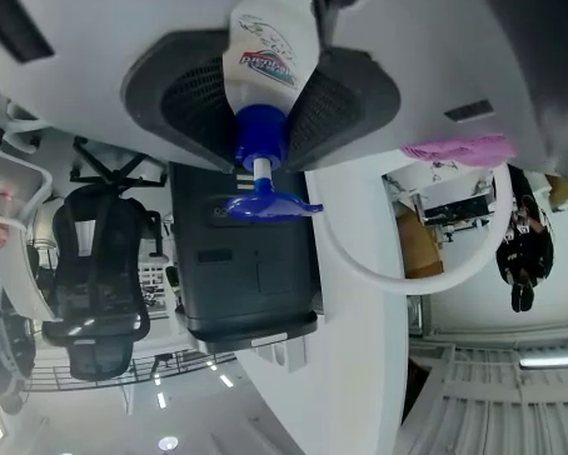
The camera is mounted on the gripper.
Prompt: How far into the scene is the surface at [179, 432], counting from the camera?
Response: 266.7cm

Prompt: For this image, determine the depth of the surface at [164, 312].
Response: 398.5cm

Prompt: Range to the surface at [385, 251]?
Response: 60.0cm

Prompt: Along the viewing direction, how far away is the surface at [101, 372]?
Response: 37.8cm

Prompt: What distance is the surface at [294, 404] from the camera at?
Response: 177.0cm

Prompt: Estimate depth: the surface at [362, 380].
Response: 50.1cm

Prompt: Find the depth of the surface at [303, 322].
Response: 63.5cm

